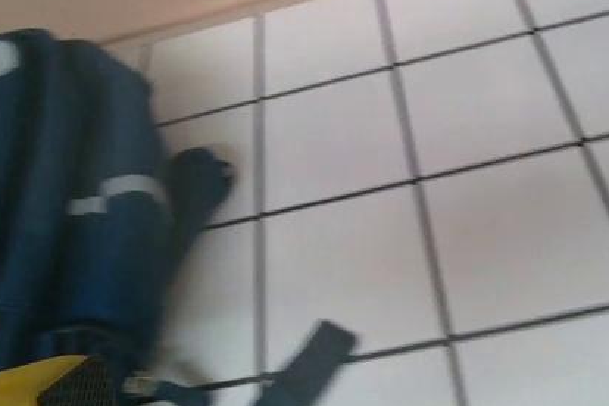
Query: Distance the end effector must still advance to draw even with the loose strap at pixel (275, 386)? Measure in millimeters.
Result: 148 mm
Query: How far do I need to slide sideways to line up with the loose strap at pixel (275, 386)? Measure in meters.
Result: left by 0.055 m
